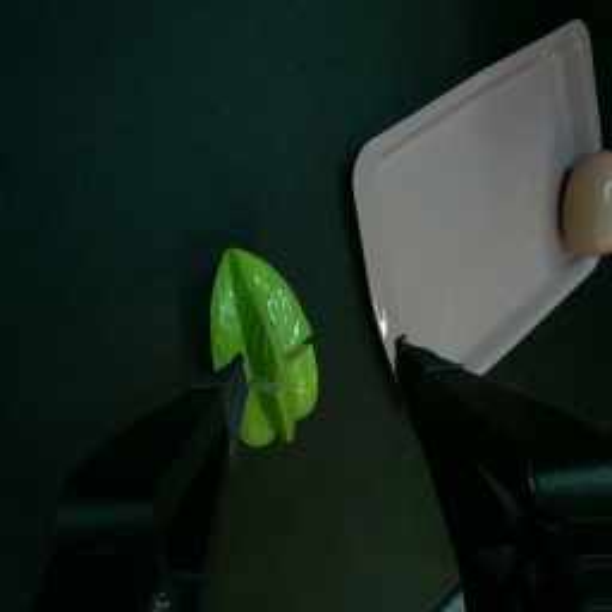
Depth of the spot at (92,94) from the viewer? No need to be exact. It's about 17 centimetres away.
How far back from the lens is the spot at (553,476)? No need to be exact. I'd estimate 7 centimetres.
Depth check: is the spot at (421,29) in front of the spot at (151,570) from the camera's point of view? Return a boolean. false
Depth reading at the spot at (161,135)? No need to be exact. Looks like 18 centimetres.
